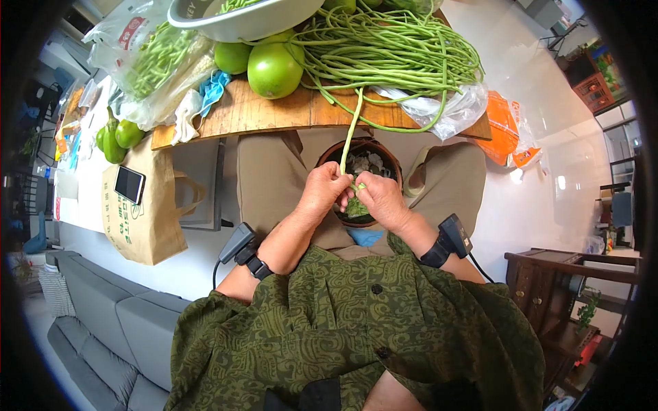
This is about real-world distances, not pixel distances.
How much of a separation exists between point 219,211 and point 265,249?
536 mm

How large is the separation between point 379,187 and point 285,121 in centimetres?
19.1

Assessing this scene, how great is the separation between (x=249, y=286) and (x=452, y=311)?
26.9 centimetres

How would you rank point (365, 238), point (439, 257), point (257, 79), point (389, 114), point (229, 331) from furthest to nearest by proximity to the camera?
point (365, 238) > point (389, 114) > point (439, 257) > point (257, 79) > point (229, 331)

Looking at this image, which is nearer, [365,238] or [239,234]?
[239,234]

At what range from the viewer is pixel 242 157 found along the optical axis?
1.218ft

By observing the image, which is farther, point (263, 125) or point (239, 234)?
point (263, 125)

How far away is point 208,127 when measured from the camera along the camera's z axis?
33.9 cm

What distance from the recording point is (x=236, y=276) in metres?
0.290

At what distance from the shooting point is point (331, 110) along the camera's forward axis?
33.6cm

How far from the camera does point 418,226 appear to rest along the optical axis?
315 mm

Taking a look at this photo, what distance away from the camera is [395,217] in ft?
1.047

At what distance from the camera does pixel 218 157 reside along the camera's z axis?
72.0 cm

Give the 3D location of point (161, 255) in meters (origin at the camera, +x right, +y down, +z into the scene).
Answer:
(-0.415, 0.132, 0.400)

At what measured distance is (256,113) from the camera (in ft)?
1.111

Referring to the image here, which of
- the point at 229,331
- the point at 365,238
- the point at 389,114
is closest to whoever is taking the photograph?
the point at 229,331

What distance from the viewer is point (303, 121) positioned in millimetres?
336

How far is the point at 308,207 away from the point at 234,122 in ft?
0.689

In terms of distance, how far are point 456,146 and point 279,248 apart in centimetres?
43.3

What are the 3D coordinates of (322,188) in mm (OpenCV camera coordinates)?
(-5, -24, 322)

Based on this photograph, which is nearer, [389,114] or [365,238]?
[389,114]

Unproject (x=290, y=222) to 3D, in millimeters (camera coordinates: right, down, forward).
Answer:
(-52, 29, 313)

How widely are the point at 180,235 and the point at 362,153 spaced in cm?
58.1
